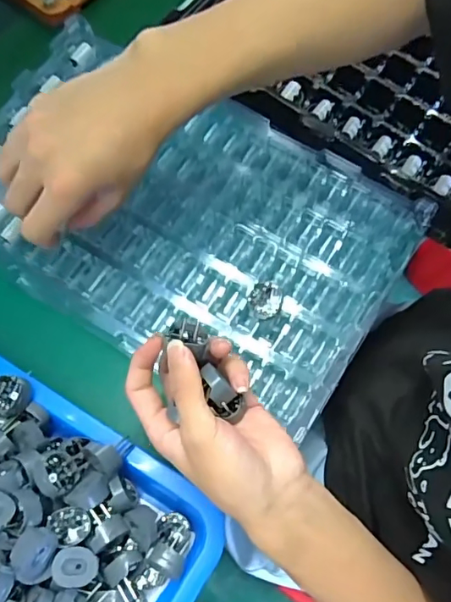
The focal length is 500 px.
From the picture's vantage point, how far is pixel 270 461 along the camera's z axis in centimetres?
29.7

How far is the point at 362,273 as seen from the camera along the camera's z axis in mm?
424

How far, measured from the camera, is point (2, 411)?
1.161 feet

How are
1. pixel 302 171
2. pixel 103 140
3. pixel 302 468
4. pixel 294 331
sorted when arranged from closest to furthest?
pixel 302 468, pixel 103 140, pixel 294 331, pixel 302 171

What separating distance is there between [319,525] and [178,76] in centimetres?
29.4

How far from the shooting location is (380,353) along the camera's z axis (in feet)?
1.65

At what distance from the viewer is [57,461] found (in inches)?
13.07

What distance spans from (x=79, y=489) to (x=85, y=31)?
0.41 m

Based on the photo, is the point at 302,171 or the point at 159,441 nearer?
the point at 159,441

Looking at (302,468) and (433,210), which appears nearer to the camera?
(302,468)

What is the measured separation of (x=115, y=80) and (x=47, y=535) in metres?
0.29

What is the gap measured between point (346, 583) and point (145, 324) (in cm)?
23.9

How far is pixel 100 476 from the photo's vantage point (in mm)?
335

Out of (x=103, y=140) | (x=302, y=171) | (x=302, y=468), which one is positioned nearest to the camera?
(x=302, y=468)

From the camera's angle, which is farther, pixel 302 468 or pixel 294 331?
pixel 294 331

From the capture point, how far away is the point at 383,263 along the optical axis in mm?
422

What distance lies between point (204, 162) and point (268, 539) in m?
0.32

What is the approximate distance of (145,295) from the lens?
1.344ft

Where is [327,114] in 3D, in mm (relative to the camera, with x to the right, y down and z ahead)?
(92, -162, 492)

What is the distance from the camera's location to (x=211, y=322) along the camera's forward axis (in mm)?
398

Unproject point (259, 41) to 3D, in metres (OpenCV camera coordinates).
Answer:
(0.021, -0.154, 0.340)

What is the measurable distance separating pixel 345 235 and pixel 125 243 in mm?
185

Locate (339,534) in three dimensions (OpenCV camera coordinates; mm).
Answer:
(72, 149, 298)
